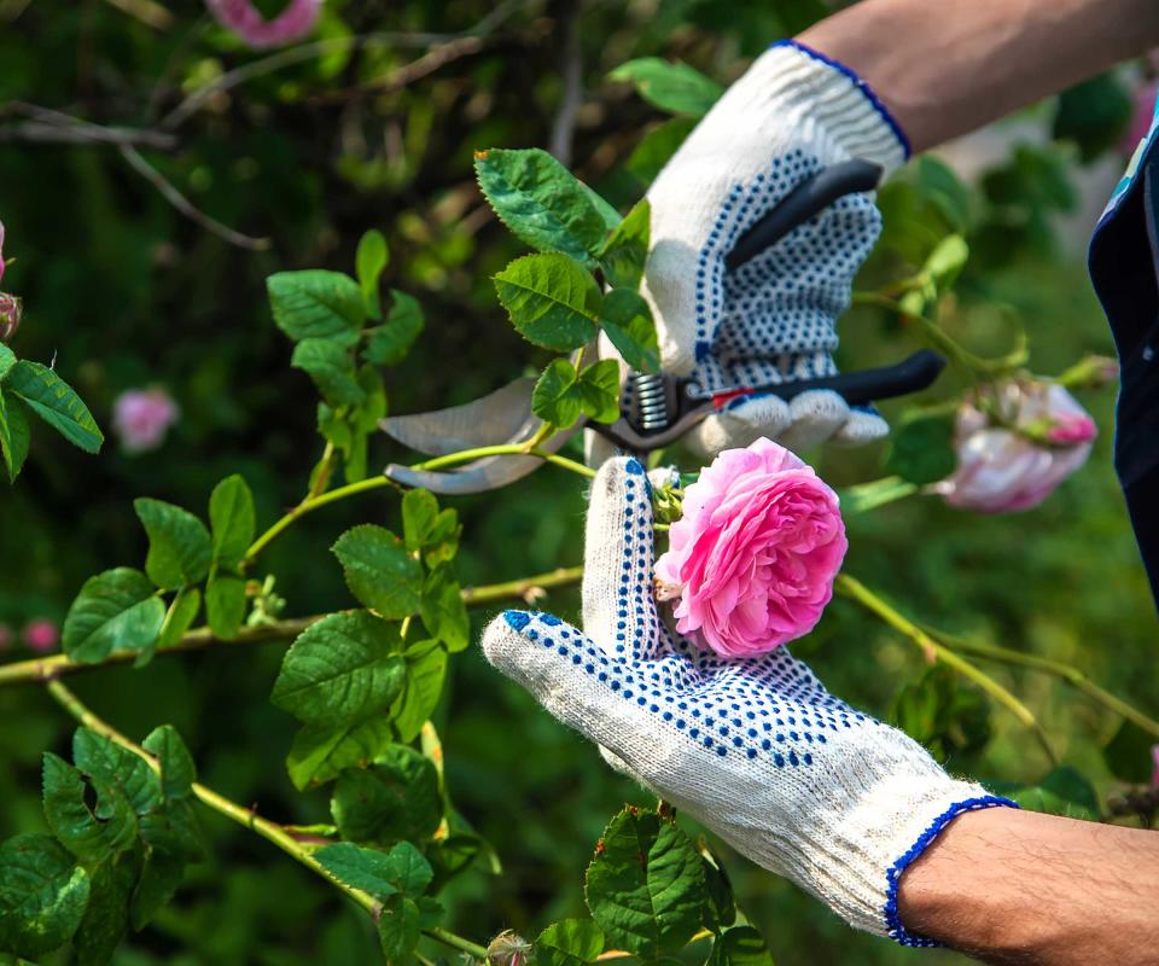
**Question:** Which of the white knitted glove at (733, 729) and the glove cuff at (828, 102) is the camera farther from?
**Answer:** the glove cuff

**Question:** Estimate the real-world distance between point (1140, 277) and point (361, 650). (Unit: millimeters)
**Answer:** 312 mm

**Question:** What's the spatial distance between the pale pink rose at (752, 552) and the glove cuff at (828, 102) in millimeters?
**Answer:** 233 mm

